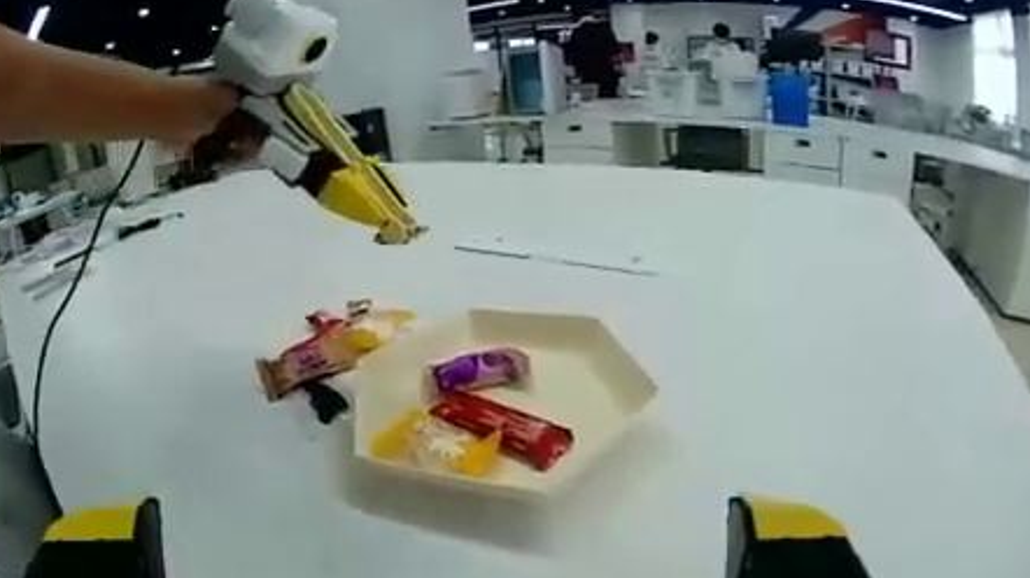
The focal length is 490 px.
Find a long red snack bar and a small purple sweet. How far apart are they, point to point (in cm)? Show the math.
Long red snack bar: at (534, 439), depth ≈ 29.5 cm
Small purple sweet: at (497, 364), depth ≈ 36.9 cm
Difference in the image plane ≈ 4.0 cm
Depth difference = 36.9 − 29.5 = 7.4 cm
Straight-line distance = √(difference in the image plane² + depth difference²) = √(4.0² + 7.4²) = 8.4 cm
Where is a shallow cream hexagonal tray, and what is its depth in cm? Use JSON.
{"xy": [590, 388], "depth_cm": 35.4}
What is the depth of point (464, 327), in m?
0.429
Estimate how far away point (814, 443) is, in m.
0.251
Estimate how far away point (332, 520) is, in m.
0.270
